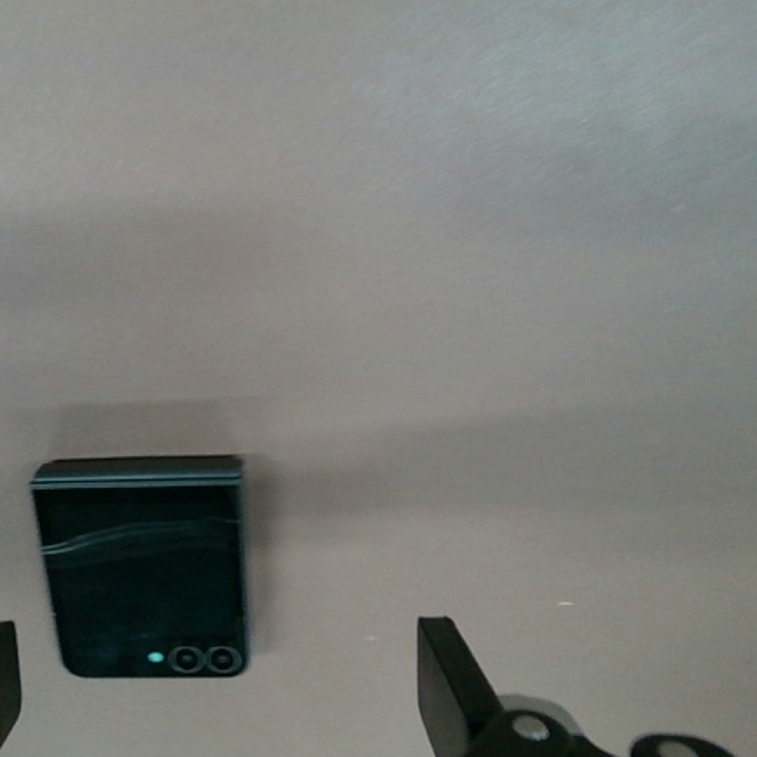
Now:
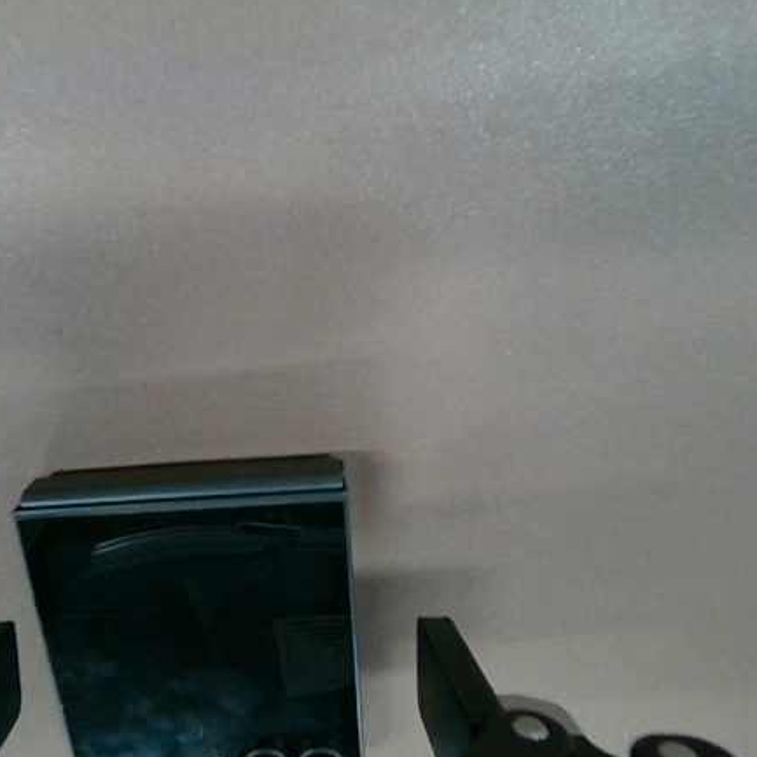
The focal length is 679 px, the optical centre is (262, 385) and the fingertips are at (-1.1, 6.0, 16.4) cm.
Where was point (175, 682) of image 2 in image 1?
[130, 600]
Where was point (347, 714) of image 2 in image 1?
[240, 623]
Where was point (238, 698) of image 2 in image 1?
[171, 611]
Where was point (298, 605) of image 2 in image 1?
[210, 549]
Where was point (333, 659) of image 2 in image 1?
[232, 587]
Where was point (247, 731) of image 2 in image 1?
[175, 633]
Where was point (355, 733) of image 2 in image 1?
[245, 637]
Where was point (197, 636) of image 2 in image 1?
[145, 569]
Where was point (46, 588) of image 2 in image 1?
[49, 534]
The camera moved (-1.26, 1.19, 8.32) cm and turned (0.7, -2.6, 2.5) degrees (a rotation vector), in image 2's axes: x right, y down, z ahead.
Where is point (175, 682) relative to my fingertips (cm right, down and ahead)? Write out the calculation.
Same point in image 1: (130, 600)
Lens distortion: small
With the camera's turn undone = (130, 600) rotated by (-0.7, 2.6, -2.5) degrees = (171, 612)
Disparity in y = 612 - 682 = -70 px
Pixels from centre = 612 - 385 = 227 px
Depth = (focal length × move down - pixels from centre × move ahead) / disparity = (679 × 1.19 - 227 × 8.32) / (-70) = (808.01 - 1888.64) / (-70) = -1080.63 / (-70) = 15.4 cm
Right of the camera = (x - centre x) × depth / focal length = (175 - 262) × 15.4 / 679 = -2.0 cm
Down from the camera = (y - centre y) × depth / focal length = (682 - 385) × 15.4 / 679 = 6.7 cm
From the fingertips = (right, down, depth) - fingertips = (-2.0, 6.7, 15.4) - (-1.1, 6.0, 16.4) = (-0.9, 0.7, -1.0) cm
Between the fingers? yes
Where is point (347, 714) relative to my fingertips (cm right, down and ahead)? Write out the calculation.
Same point in image 1: (240, 623)
Lens distortion: small
With the camera's turn undone = (240, 623) rotated by (-0.7, 2.6, -2.5) degrees = (281, 632)
Disparity in y = 632 - 714 = -82 px
Pixels from centre = 632 - 385 = 247 px
Depth = (focal length × move down - pixels from centre × move ahead) / disparity = (679 × 1.19 - 247 × 8.32) / (-82) = (808.01 - 2055.04) / (-82) = -1247.03 / (-82) = 15.2 cm
Right of the camera = (x - centre x) × depth / focal length = (347 - 262) × 15.2 / 679 = 1.9 cm
Down from the camera = (y - centre y) × depth / focal length = (714 - 385) × 15.2 / 679 = 7.4 cm
From the fingertips = (right, down, depth) - fingertips = (1.9, 7.4, 15.2) - (-1.1, 6.0, 16.4) = (3.0, 1.4, -1.2) cm
Between the fingers? maybe
